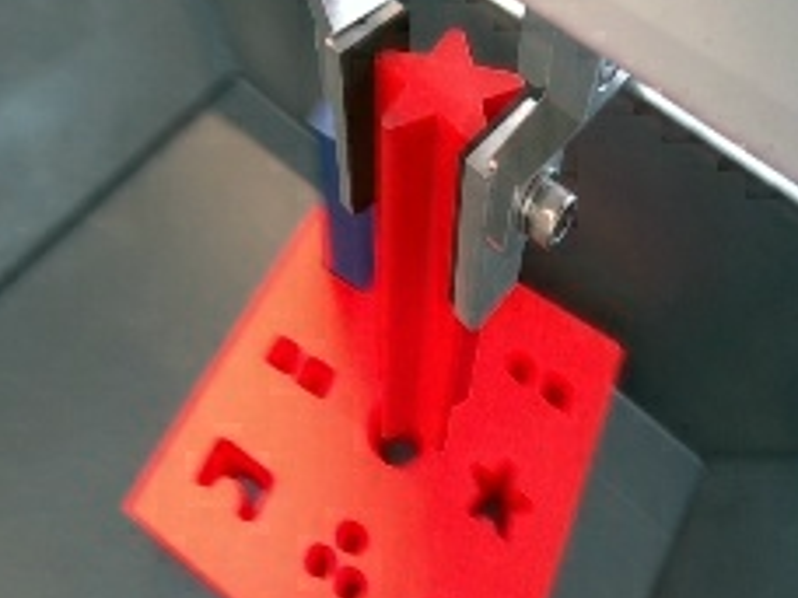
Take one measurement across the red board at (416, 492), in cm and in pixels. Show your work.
Real size ≈ 22.9 cm
Edges: (215, 366), (550, 576)
Size in the image = sqrt((550 - 215)^2 + (576 - 366)^2) = 395 px
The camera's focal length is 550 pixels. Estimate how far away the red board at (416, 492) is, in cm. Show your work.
Distance = focal length * real size / size in the image = 550 * 22.9 / 395 = 31.9 cm
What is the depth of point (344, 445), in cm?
33.8
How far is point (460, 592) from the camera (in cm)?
30.5
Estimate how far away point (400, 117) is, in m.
0.125
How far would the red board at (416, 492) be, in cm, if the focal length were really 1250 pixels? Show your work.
Distance = focal length * real size / size in the image = 1250 * 22.9 / 395 = 72.5 cm
